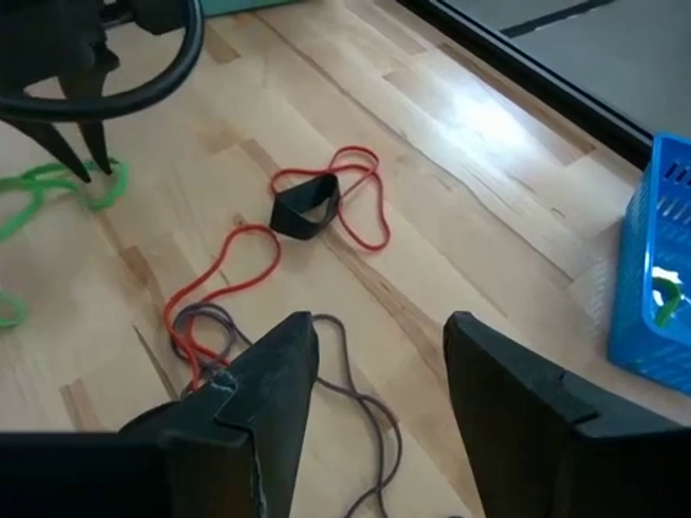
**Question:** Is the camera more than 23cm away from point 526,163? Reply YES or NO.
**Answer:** YES.

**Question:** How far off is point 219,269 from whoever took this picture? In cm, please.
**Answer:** 28cm.

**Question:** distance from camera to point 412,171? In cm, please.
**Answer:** 34cm.

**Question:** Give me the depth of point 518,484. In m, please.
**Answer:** 0.07m.

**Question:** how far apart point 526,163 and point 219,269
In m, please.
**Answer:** 0.23m.

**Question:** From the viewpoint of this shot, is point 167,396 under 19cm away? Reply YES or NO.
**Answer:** NO.

